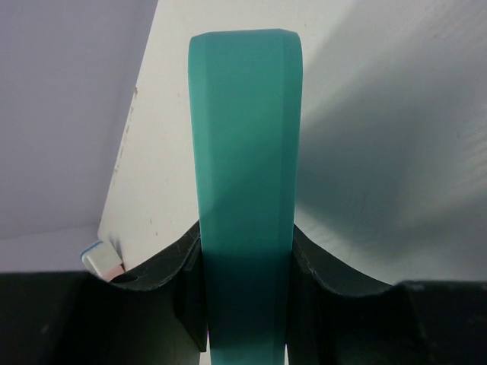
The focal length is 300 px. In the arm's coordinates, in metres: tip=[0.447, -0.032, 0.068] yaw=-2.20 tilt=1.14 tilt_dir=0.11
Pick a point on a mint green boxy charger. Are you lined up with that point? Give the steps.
Mint green boxy charger: at (246, 74)
Going straight down, the gripper lands at: (324, 209)
Gap right in the image ≈ 0.051 m (as if seen from straight overhead; perspective puts the point's pixel left of the landing spot)
Gap up in the image ≈ 0.057 m
Image right, in the arm's axes = (cos(yaw), sin(yaw)) = (cos(-2.20), sin(-2.20)) = (-0.589, -0.808)
Image up, in the arm's axes = (-sin(yaw), cos(yaw)) = (0.808, -0.589)
Move = gap right × image right + gap up × image up = 0.051 × (-0.589, -0.808) + 0.057 × (0.808, -0.589) = (0.016, -0.075) m
Goal = tip + move = (0.447, -0.032) + (0.016, -0.075) = (0.463, -0.107) m
Distance to move = √(0.016² + (-0.075)²) = 0.077 m
Lined up (within 0.02 m)? 0.077 ≥ 0.02, so no
